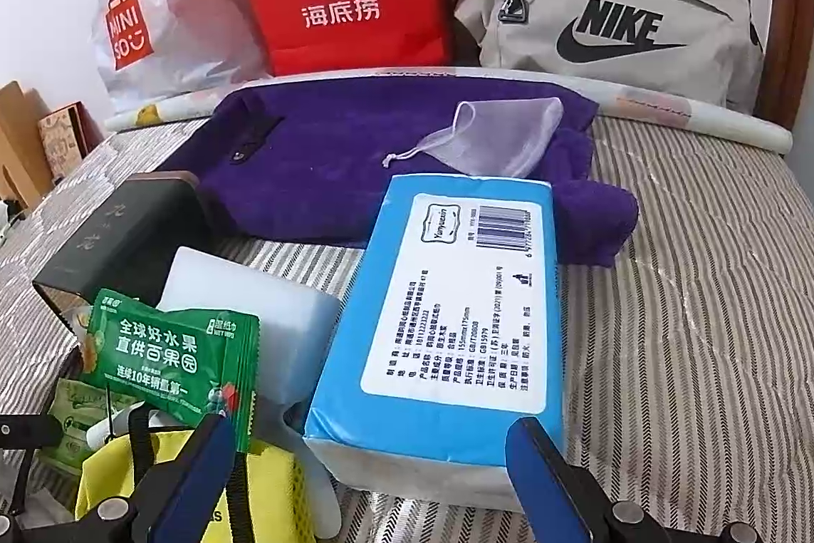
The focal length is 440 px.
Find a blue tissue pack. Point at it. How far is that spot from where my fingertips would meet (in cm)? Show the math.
Where the fingertips would meet: at (374, 428), depth: about 12.9 cm
Blue tissue pack: at (446, 348), depth: about 15.5 cm
Forward = object depth - fingertip depth = 15.5 - 12.9 = 2.6 cm
Right of the fingertips: about 2.6 cm
Down from the fingertips: about -2.2 cm
Straight-line distance = sqrt(forward^2 + right^2 + down^2) = sqrt(2.6^2 + 2.6^2 + (-2.2)^2) = 4.3 cm
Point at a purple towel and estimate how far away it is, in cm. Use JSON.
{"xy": [288, 157], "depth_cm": 37.5}
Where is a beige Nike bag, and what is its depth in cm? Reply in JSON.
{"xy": [545, 3], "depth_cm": 34.3}
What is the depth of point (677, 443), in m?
0.168
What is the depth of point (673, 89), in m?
0.331
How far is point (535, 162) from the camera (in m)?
0.285
